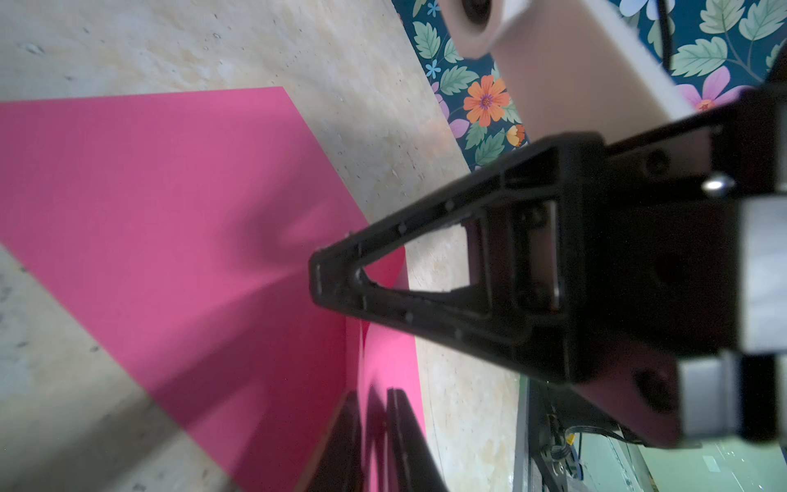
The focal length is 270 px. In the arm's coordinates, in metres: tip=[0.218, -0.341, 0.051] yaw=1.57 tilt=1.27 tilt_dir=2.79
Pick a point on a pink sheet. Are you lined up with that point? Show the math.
Pink sheet: pixel (173, 202)
Going straight down, the gripper lands at: (380, 402)
Gap right in the image ≈ -0.077 m
Gap up in the image ≈ 0.058 m
Image right, in the arm's axes = (cos(yaw), sin(yaw)) = (cos(1.57), sin(1.57)) = (0.001, 1.000)
Image up, in the arm's axes = (-sin(yaw), cos(yaw)) = (-1.000, 0.001)
Move = gap right · image right + gap up · image up = -0.077 · (0.001, 1.000) + 0.058 · (-1.000, 0.001) = (-0.058, -0.077) m
Target = tip + move = (0.218, -0.341) + (-0.058, -0.077) = (0.160, -0.418) m
Length of the move = √((-0.058)² + (-0.077)²) = 0.096 m
Lined up (within 0.02 m)? 0.096 ≥ 0.02, so no
